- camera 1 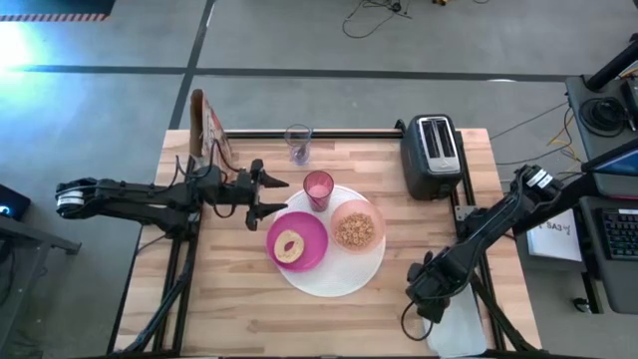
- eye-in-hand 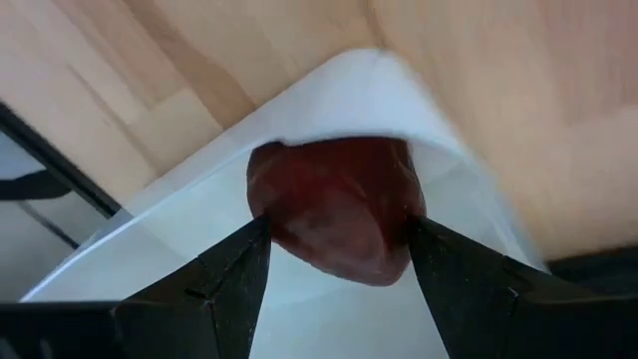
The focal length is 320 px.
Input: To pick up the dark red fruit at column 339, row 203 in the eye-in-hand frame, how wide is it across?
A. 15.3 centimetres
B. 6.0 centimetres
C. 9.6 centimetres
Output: B
